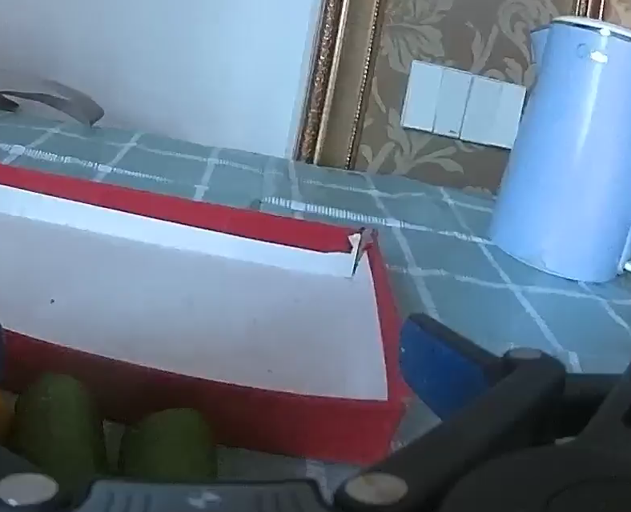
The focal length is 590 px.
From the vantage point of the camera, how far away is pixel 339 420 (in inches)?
8.94

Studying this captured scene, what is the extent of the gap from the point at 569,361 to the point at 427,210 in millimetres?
288

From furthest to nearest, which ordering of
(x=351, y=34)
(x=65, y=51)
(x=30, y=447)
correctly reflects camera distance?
1. (x=65, y=51)
2. (x=351, y=34)
3. (x=30, y=447)

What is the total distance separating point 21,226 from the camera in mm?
365

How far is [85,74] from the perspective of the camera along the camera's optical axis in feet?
2.590

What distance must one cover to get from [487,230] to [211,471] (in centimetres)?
47.0

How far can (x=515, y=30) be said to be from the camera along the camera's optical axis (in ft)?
2.450

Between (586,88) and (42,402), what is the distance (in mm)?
500

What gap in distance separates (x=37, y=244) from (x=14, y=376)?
0.153 m

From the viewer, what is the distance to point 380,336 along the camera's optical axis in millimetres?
312

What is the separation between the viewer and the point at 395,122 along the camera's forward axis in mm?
774

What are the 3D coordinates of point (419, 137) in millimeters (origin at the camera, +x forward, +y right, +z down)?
(785, 142, -155)

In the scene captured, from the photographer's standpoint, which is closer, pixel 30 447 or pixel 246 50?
pixel 30 447

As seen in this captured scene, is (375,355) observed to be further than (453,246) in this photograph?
No

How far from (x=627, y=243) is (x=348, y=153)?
38.5 centimetres

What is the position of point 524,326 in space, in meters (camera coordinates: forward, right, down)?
(0.409, 0.151, 0.053)

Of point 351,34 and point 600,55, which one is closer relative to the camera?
point 600,55

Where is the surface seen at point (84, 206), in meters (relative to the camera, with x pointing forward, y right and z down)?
(0.382, -0.156, -0.032)

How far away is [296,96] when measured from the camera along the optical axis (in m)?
0.807

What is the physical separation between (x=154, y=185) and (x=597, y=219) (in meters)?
0.406

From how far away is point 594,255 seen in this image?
516mm

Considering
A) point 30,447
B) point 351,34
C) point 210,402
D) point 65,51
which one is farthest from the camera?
point 65,51

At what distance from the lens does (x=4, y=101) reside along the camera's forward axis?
25.51 inches
